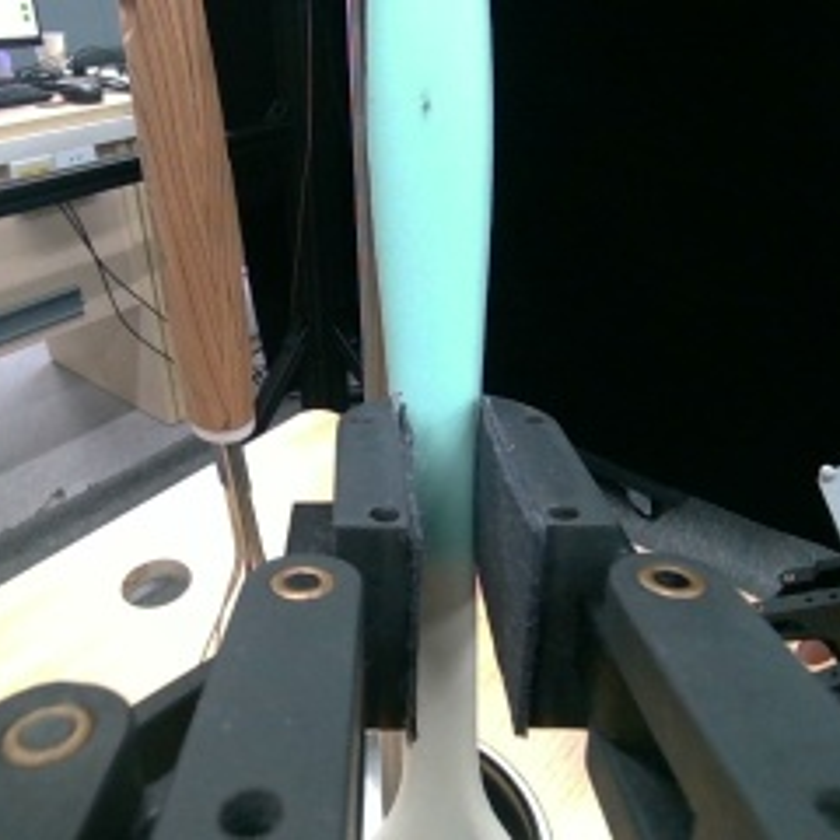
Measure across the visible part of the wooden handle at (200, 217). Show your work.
True span ≈ 1.7 cm
Edge pixels: (153, 224), (236, 212)
Span in the image = √((236 - 153)² + (224 - 212)²) = 84 px
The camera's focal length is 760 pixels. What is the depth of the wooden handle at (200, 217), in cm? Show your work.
Distance = focal length · true span / span in the image = 760 · 1.7 / 84 = 15.4 cm
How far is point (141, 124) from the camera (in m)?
0.151
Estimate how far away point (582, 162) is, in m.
1.175
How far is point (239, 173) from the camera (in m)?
1.339
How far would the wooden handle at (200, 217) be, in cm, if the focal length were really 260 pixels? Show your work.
Distance = focal length · true span / span in the image = 260 · 1.7 / 84 = 5.3 cm
